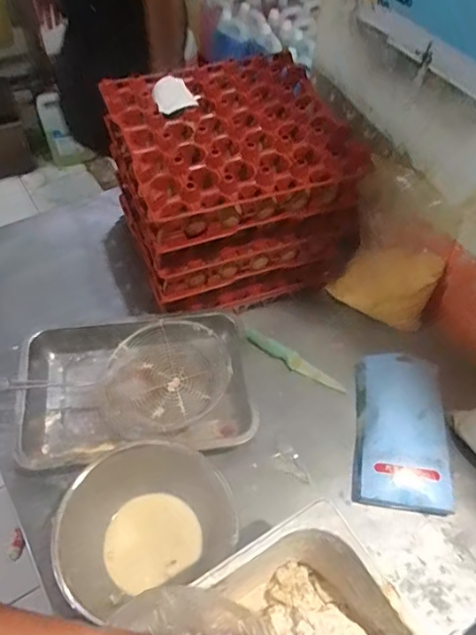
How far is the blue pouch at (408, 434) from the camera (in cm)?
66.6
